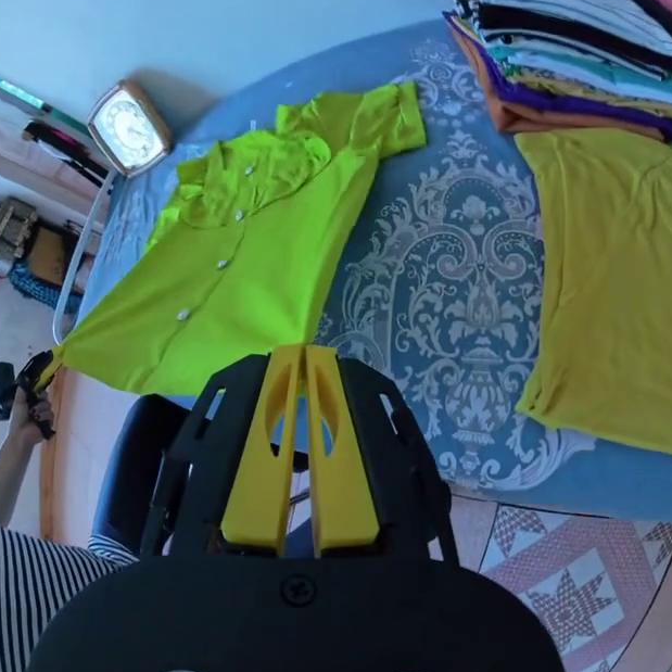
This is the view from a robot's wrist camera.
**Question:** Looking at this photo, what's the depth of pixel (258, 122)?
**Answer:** 1045 mm

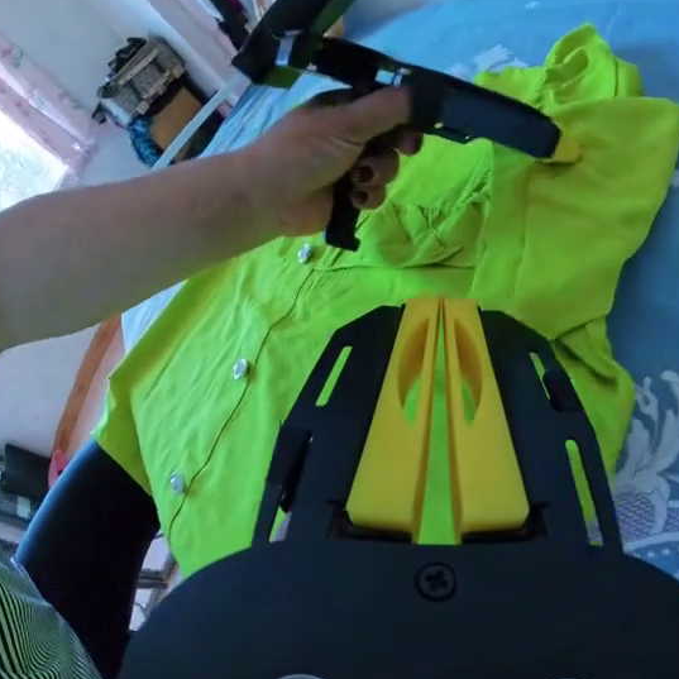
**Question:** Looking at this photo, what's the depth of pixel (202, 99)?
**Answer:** 3140 mm

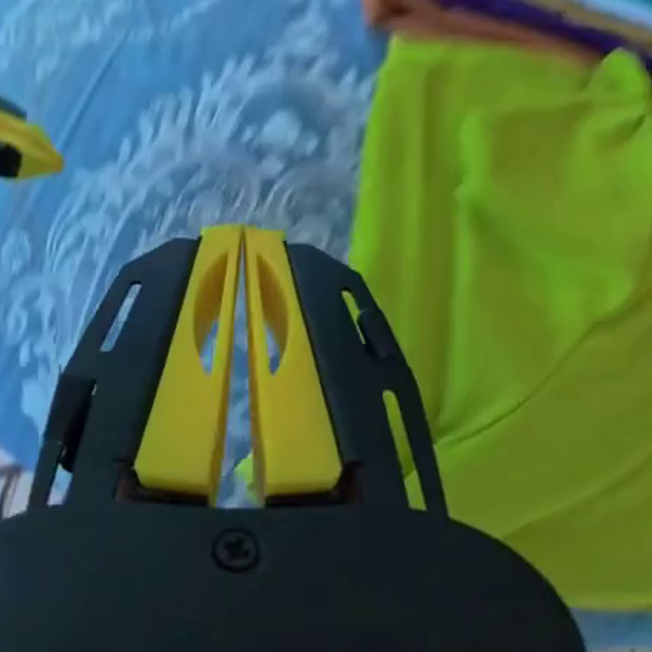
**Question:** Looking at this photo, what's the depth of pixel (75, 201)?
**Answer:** 446 mm

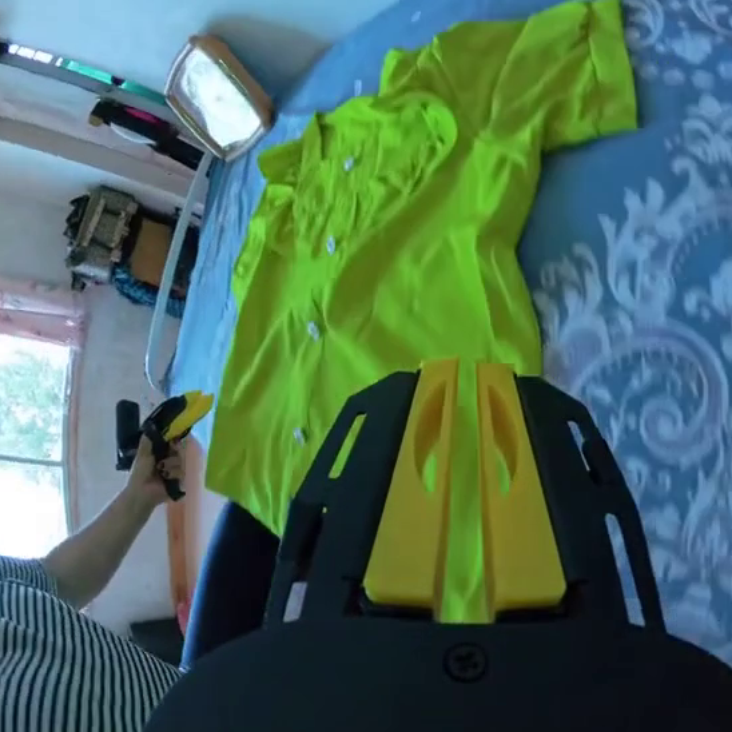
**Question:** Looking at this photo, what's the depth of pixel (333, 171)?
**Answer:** 837 mm

